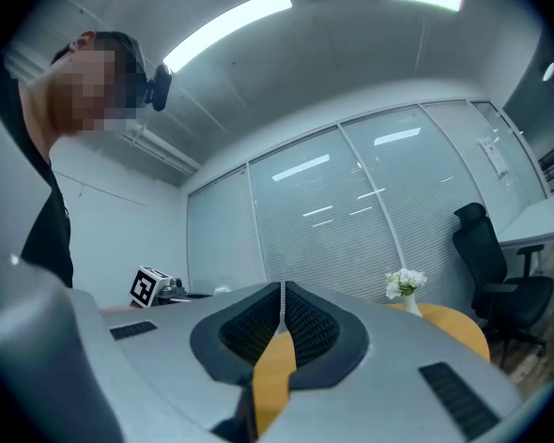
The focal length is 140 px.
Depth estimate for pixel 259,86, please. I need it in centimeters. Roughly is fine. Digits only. 163
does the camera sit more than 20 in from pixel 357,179 Yes.
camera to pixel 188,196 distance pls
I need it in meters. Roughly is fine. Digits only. 1.92
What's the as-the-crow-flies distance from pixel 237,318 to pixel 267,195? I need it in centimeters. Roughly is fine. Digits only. 136
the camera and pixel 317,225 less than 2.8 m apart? Yes.
